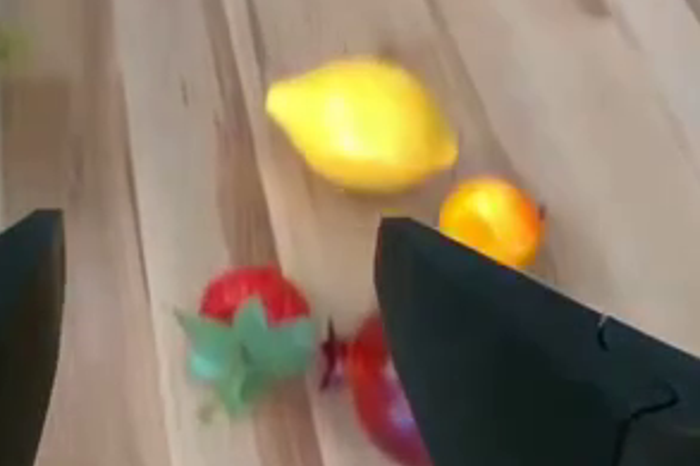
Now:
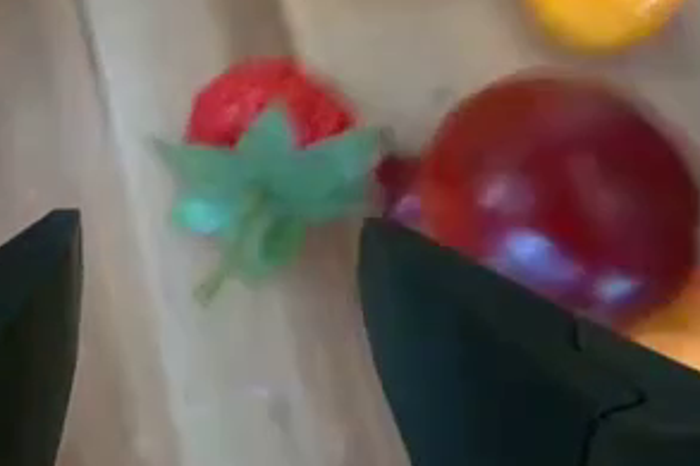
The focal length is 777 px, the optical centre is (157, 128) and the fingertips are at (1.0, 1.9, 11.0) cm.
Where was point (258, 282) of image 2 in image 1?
[238, 417]
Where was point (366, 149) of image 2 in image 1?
[315, 330]
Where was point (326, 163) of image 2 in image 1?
[286, 338]
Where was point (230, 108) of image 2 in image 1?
[228, 296]
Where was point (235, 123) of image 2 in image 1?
[230, 306]
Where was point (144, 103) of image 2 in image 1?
[171, 284]
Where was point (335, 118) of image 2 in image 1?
[295, 308]
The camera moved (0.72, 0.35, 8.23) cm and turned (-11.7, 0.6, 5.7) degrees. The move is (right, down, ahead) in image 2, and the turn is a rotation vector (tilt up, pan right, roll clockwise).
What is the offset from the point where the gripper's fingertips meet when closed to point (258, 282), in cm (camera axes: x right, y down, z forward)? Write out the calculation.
Match in image 1: (238, 417)
Lens distortion: small
Corrected for the turn = (238, 417) rotated by (11.7, -0.6, -5.7) degrees = (245, 239)
Shift in y = 239 − 282 = -43 px
Pixels from centre = 239 − 128 = 111 px
Depth = (focal length × move down − pixels from centre × move ahead) / shift = (777 × 0.35 − 111 × 8.23) / (-43) = (271.95 − 913.53) / (-43) = -641.58 / (-43) = 14.9 cm
Right of the camera = (x − centre x) × depth / focal length = (258 − 157) × 14.9 / 777 = 1.9 cm
Down from the camera = (y − centre y) × depth / focal length = (282 − 128) × 14.9 / 777 = 3.0 cm
Offset = (right, down, depth) − fingertips = (1.9, 3.0, 14.9) − (1.0, 1.9, 11.0) = (0.9, 1.1, 3.9) cm
Between the fingers? no
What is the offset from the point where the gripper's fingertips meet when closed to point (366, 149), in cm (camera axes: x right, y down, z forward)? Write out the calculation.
Match in image 1: (315, 330)
Lens distortion: small
Corrected for the turn = (315, 330) rotated by (11.7, -0.6, -5.7) degrees = (313, 151)
Shift in x = 313 − 366 = -53 px
Pixels from centre = 313 − 157 = 156 px
Depth = (focal length × move right − pixels from centre × move ahead) / shift = (777 × 0.72 − 156 × 8.23) / (-53) = (559.44 − 1283.88) / (-53) = -724.44 / (-53) = 13.7 cm
Right of the camera = (x − centre x) × depth / focal length = (366 − 157) × 13.7 / 777 = 3.7 cm
Down from the camera = (y − centre y) × depth / focal length = (149 − 128) × 13.7 / 777 = 0.4 cm
Offset = (right, down, depth) − fingertips = (3.7, 0.4, 13.7) − (1.0, 1.9, 11.0) = (2.7, -1.5, 2.7) cm
Between the fingers? no
